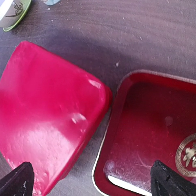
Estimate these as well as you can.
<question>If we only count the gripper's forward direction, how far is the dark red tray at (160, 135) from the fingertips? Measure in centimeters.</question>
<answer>5.6cm</answer>
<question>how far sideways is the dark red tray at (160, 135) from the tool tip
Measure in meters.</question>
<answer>0.085m to the right</answer>
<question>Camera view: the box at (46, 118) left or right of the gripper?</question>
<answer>left</answer>
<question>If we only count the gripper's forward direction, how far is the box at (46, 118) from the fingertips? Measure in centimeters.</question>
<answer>6.5cm</answer>
